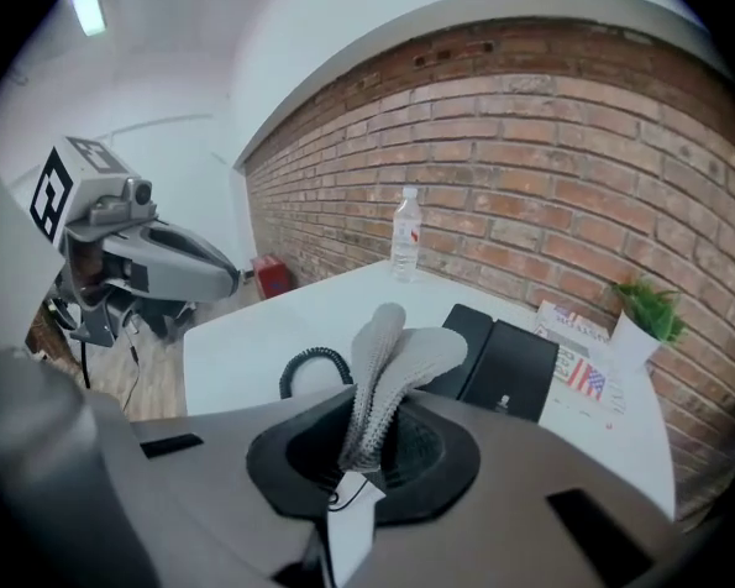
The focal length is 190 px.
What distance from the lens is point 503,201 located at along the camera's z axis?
340 millimetres

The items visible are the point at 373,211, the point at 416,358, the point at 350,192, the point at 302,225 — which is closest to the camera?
the point at 416,358

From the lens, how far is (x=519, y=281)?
36.9 centimetres

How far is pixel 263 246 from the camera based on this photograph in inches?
73.47

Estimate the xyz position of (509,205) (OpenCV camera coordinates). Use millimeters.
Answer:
(316, -197, 333)

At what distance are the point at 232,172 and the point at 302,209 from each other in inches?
68.06

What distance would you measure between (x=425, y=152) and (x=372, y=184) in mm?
219

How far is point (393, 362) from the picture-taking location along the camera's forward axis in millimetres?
98

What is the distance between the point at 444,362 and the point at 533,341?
123mm

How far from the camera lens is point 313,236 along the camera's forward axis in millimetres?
994

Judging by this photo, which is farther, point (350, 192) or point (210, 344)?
point (350, 192)

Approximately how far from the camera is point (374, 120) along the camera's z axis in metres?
0.48

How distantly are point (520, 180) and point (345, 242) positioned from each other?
2.178 ft

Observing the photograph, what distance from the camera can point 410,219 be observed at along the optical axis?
0.40 metres

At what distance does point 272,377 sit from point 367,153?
2.286 feet

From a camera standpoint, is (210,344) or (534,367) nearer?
(534,367)

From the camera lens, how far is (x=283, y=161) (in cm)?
100.4

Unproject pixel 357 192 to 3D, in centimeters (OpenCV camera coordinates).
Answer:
(-3.8, -38.5, 65.2)

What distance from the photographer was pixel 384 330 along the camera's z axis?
0.11 m

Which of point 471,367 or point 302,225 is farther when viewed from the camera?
point 302,225

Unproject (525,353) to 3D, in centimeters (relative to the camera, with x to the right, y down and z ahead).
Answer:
(14.8, 5.6, 13.9)

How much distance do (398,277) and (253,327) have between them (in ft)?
1.15

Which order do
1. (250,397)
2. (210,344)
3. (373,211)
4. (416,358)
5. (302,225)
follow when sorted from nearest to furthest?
(416,358) → (250,397) → (210,344) → (373,211) → (302,225)
